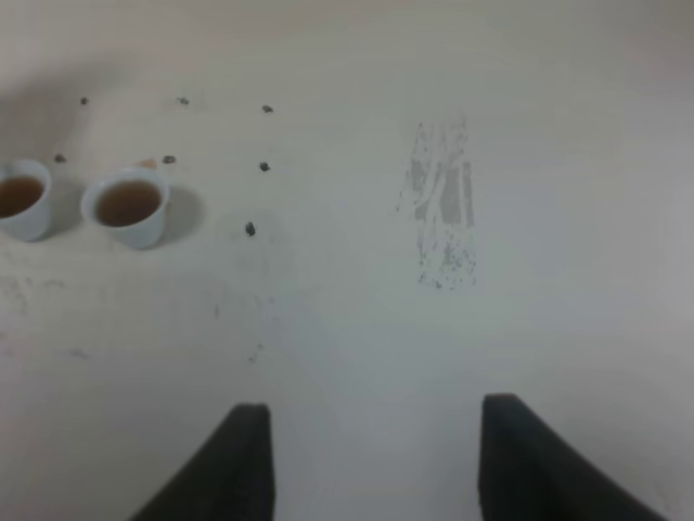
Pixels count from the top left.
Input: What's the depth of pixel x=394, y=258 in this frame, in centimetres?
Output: ~45.8 centimetres
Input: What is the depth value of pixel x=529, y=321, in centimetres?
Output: ~42.2 centimetres
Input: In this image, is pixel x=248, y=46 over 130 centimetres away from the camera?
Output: no
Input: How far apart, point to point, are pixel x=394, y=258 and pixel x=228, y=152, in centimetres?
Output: ~17.4 centimetres
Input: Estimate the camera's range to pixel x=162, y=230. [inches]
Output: ~18.3 inches
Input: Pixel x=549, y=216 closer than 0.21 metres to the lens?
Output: no
